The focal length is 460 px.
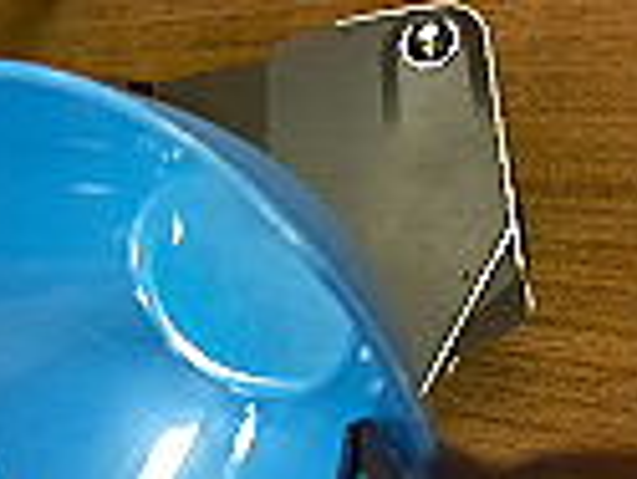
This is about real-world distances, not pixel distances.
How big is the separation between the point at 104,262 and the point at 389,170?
32.4 cm

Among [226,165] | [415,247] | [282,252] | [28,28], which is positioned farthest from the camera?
[28,28]

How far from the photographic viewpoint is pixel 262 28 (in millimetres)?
800

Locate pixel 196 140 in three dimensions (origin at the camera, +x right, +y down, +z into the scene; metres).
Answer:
(-0.025, -0.020, 0.093)

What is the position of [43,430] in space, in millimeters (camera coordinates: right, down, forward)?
(-100, 70, 167)

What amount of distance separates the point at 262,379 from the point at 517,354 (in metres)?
0.594

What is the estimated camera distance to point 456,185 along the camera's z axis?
0.435m

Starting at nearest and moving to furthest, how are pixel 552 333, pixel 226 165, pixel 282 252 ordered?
pixel 226 165, pixel 282 252, pixel 552 333

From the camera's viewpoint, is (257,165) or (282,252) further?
(282,252)

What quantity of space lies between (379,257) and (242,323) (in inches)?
11.08

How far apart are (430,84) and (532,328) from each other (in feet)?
1.328

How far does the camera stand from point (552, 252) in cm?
65.9

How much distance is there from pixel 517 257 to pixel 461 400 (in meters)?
0.356

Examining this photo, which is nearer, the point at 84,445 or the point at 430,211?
the point at 84,445

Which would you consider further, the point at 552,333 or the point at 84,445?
the point at 552,333

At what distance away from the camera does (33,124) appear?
0.133 meters

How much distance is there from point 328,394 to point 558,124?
0.626m

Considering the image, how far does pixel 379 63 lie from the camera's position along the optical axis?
0.473 m

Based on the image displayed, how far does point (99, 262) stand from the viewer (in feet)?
0.594

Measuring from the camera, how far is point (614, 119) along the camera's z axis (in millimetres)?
624

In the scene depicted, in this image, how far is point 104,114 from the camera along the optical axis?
0.431 ft

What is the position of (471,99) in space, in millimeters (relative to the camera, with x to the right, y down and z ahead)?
(146, -134, 441)

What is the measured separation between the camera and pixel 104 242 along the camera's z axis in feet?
0.590
